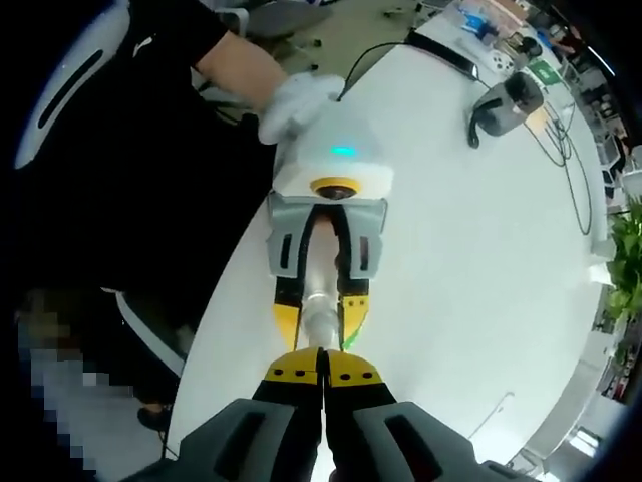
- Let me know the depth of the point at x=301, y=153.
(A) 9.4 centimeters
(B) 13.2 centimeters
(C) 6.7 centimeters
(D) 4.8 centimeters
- A
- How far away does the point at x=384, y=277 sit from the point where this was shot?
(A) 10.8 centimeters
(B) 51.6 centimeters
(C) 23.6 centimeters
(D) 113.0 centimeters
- C
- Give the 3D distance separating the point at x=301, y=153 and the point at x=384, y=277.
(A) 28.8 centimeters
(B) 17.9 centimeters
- B
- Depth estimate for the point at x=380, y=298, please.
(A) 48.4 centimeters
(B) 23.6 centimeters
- B
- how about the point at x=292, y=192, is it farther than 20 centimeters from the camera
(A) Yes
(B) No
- B
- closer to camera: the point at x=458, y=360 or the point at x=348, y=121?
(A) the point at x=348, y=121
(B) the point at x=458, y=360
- A
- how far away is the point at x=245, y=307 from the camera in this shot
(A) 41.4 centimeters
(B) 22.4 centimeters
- B
